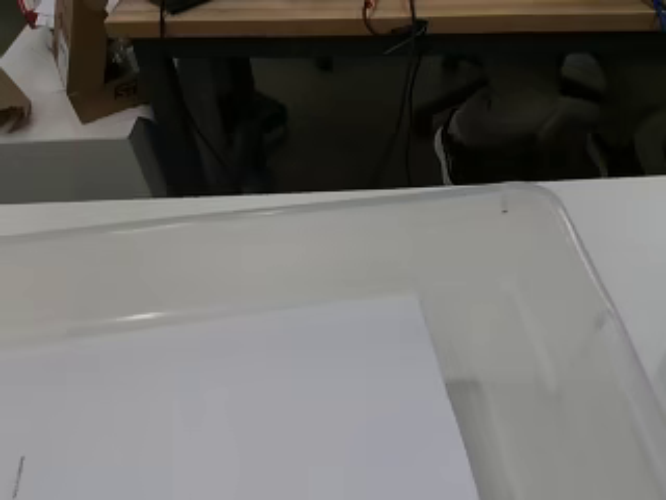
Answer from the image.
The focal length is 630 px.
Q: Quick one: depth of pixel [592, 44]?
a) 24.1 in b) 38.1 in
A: b)
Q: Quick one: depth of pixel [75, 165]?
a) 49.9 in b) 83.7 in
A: a)
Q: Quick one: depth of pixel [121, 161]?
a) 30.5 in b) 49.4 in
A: b)
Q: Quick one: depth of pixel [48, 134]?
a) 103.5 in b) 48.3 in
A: b)
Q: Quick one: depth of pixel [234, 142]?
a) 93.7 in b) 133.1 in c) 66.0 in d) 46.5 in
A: c)
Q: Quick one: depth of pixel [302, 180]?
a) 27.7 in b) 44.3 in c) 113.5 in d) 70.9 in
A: d)
